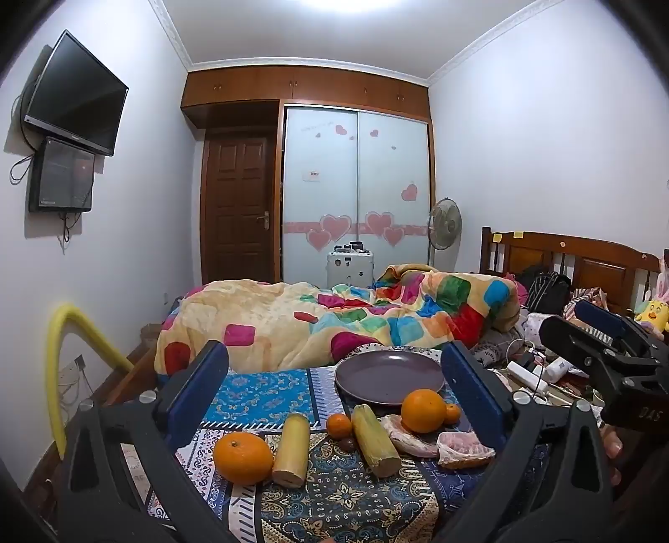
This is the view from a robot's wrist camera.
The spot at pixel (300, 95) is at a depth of 202.2 centimetres.
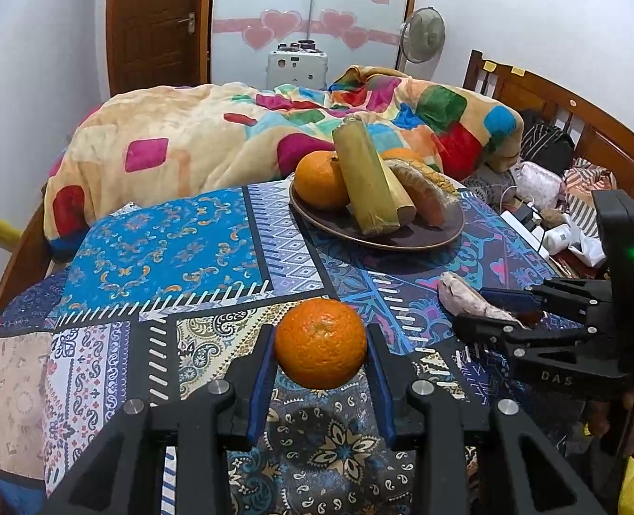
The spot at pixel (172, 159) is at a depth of 47.5 centimetres.
